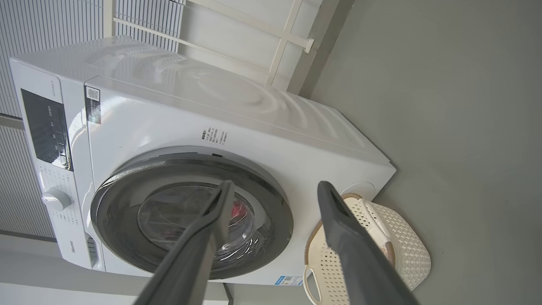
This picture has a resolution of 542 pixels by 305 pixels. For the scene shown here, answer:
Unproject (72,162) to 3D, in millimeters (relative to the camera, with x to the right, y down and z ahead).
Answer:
(-422, 21, 428)

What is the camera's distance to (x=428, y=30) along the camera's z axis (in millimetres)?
613

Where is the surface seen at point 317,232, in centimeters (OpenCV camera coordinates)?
(14.3, 24.8, 63.3)

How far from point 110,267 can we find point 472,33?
1.177 m

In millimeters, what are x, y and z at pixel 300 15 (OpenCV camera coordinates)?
(177, -827, 1333)

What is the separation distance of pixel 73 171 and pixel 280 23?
129.3 cm

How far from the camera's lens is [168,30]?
1.265 metres

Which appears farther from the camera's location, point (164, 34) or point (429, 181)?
point (164, 34)

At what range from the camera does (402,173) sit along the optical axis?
573 mm

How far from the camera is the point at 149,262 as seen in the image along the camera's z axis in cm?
58.2

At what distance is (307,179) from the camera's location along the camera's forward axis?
535 mm

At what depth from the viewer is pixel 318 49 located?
118.3cm

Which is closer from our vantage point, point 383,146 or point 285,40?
point 383,146

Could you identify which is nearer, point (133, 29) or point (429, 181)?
point (429, 181)

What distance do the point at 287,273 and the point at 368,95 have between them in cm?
72.7

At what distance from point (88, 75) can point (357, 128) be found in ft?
2.586

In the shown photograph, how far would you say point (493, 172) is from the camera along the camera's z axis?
381 millimetres

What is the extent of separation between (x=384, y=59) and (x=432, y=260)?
653 mm

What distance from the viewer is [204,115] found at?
0.425m

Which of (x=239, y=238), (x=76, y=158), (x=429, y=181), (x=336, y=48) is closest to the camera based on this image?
(x=76, y=158)

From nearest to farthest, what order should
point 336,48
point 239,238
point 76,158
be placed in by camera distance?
1. point 76,158
2. point 239,238
3. point 336,48

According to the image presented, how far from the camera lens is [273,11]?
4.227 ft

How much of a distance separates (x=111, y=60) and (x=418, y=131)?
779 millimetres
